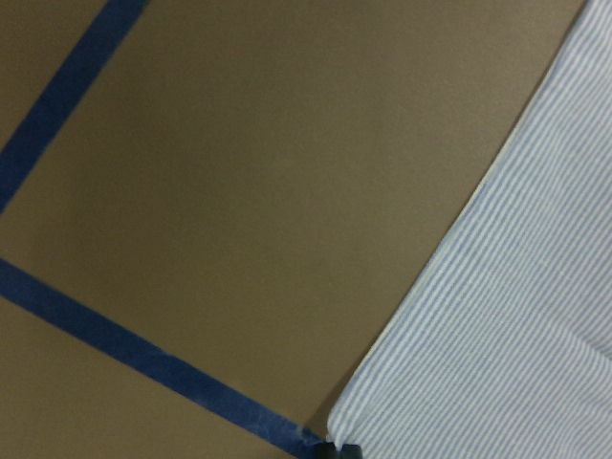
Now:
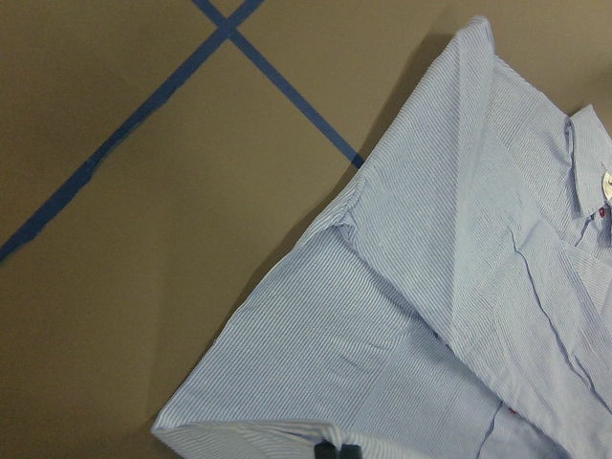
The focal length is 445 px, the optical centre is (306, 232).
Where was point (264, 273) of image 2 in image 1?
out of view
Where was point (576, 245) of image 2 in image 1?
out of view
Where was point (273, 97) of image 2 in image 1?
out of view
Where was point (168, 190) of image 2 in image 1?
out of view
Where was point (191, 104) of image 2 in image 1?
out of view
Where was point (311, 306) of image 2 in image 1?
out of view
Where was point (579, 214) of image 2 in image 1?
out of view
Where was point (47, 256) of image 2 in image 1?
out of view
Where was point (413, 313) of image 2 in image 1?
out of view
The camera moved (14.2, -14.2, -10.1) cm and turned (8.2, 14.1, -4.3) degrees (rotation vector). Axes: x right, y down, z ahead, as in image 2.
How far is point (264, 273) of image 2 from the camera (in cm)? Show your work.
In image 1: out of view, so can't triangulate
Depth ≈ 32.7 cm
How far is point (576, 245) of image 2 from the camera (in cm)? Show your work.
In image 1: out of view, so can't triangulate
Depth ≈ 47.1 cm
